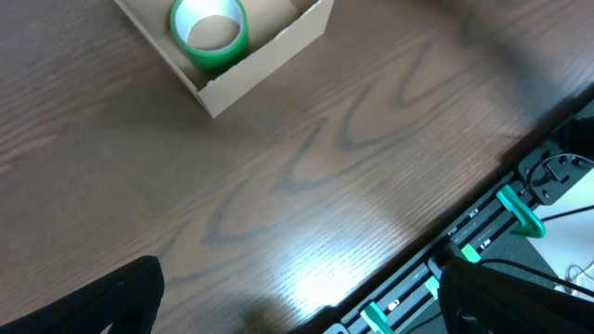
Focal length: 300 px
> How far across, left or right, is the black rail at (448,251) from the jaws? (Unit: inches) Roughly is fine.
right by 7
> Checking alignment with the box at (269,60): does the arm go left or right?
left
> What advance is still needed to bring the fingertips level with the box at (269,60)? (Unit: inches) Roughly is fine. Leave out the unit.
12
> Along the gripper's pointing direction, would the black rail at (448,251) lie beyond a 11 inches advance? Yes or no?
No.
